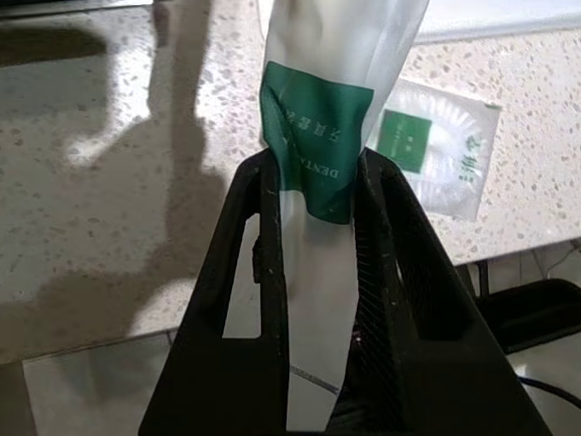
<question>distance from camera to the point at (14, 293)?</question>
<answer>About 10.4 inches.</answer>
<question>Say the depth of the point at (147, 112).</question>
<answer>About 10.5 inches.</answer>
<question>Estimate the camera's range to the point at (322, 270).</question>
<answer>About 5.1 inches.</answer>
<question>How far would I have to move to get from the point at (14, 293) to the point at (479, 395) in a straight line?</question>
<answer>About 9.7 inches.</answer>
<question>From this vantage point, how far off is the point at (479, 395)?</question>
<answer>About 3.0 inches.</answer>
